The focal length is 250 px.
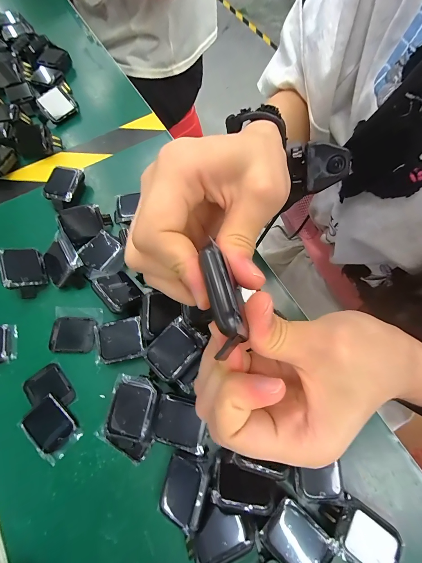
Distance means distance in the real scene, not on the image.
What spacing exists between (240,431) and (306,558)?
0.480 feet

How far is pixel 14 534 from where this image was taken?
173 mm

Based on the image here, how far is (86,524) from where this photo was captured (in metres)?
0.176

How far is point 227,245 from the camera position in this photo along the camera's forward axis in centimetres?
12.5

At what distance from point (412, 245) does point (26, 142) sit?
41.2cm

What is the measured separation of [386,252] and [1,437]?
13.76 inches

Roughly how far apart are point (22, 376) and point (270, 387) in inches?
8.93

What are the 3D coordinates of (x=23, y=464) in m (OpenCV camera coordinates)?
(-0.151, 0.148, 0.191)

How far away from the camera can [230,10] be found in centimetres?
177.5

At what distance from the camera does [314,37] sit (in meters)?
0.213

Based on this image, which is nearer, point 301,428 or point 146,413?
point 301,428

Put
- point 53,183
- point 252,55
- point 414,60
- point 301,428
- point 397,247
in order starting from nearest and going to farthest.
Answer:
point 301,428
point 414,60
point 397,247
point 53,183
point 252,55

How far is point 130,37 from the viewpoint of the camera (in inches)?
22.99

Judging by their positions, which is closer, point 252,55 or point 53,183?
point 53,183

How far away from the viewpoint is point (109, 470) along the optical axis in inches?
7.49

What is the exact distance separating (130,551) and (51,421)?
11.2 cm

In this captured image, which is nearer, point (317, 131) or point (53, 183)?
point (317, 131)

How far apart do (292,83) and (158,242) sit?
26.1cm

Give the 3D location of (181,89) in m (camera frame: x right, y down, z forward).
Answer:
(-0.079, -0.513, 0.693)

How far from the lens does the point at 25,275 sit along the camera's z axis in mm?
234

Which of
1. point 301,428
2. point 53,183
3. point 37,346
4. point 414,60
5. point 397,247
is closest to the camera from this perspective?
point 301,428

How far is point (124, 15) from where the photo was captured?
588 millimetres

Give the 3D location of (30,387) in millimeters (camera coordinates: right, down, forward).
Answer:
(-157, 93, 210)
